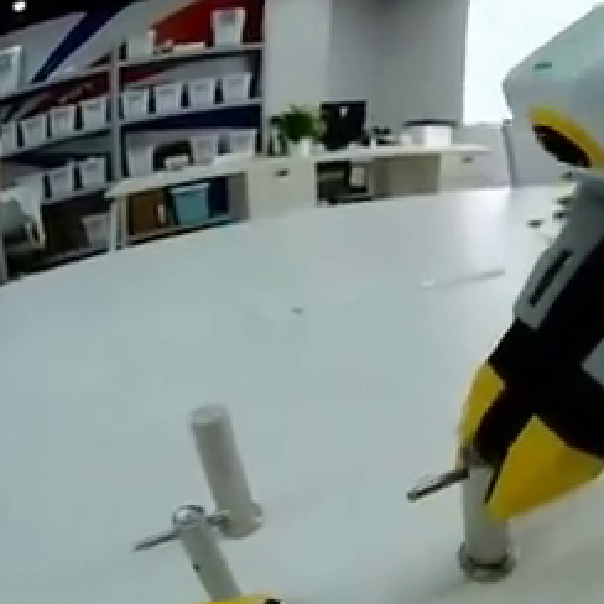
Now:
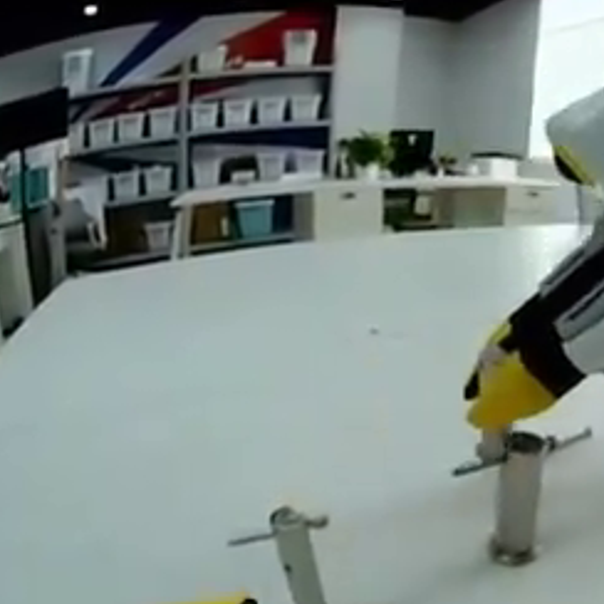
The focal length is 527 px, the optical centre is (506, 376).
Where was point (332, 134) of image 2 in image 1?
[264, 112]
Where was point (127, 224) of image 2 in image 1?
[64, 219]
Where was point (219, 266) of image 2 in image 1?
[156, 254]
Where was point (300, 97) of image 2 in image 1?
[231, 77]
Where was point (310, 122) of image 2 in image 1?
[241, 101]
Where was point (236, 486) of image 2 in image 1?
[172, 482]
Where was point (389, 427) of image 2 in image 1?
[321, 407]
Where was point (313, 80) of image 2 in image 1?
[243, 59]
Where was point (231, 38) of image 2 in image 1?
[159, 22]
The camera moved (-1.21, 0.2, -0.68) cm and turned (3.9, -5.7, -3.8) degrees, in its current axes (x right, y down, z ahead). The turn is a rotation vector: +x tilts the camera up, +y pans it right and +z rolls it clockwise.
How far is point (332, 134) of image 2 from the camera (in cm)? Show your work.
In image 1: (264, 112)
Lens distortion: too large to triangulate
Depth by eye ≈ 466.3 cm
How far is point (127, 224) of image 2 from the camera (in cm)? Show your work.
In image 1: (64, 219)
Lens distortion: too large to triangulate
Depth by eye ≈ 386.9 cm
